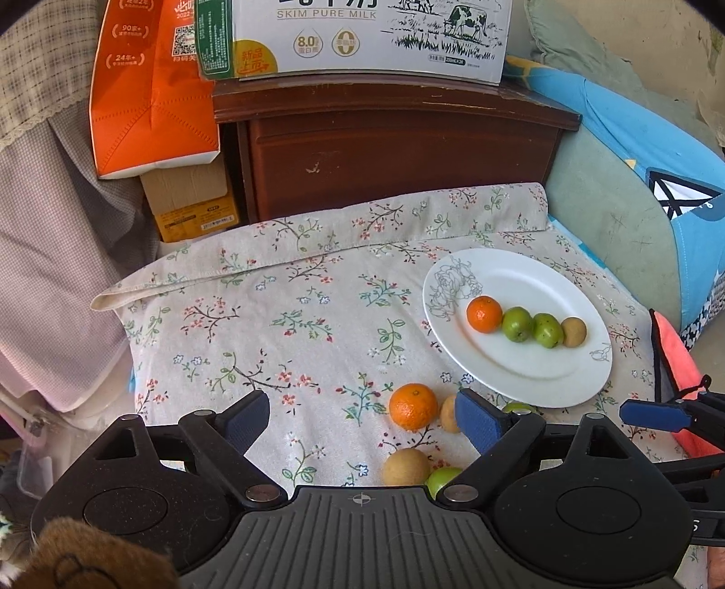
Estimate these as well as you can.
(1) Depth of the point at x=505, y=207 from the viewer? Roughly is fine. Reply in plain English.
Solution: From where the picture was taken, the point at x=505, y=207 is about 413 mm away.
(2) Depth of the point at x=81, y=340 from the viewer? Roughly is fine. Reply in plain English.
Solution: From where the picture was taken, the point at x=81, y=340 is about 369 mm away.
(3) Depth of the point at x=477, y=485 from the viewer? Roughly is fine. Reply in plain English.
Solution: From where the picture was taken, the point at x=477, y=485 is about 62 mm away.
